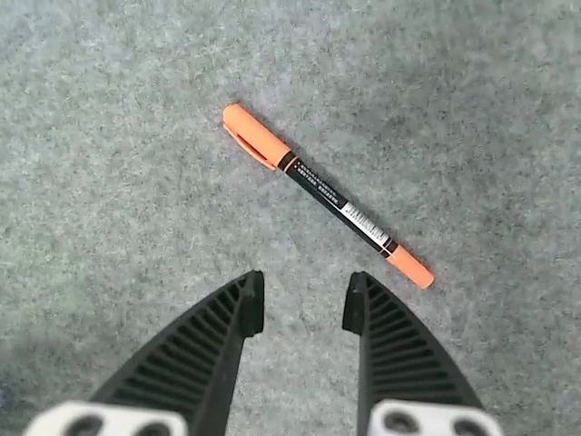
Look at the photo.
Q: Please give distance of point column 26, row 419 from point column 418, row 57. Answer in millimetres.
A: 305mm
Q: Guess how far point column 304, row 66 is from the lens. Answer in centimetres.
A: 22.9cm
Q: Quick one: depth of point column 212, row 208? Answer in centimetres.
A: 23.2cm
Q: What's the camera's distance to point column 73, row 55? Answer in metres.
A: 0.244m
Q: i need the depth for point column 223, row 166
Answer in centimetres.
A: 23.2cm
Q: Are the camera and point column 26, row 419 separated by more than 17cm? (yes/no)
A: Yes
